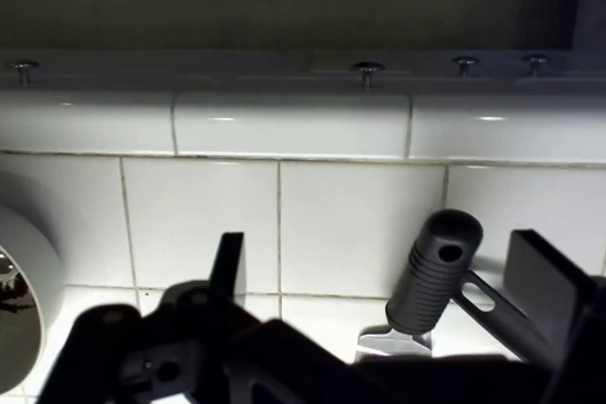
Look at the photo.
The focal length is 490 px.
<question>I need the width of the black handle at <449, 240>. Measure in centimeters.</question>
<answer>3.6 cm</answer>
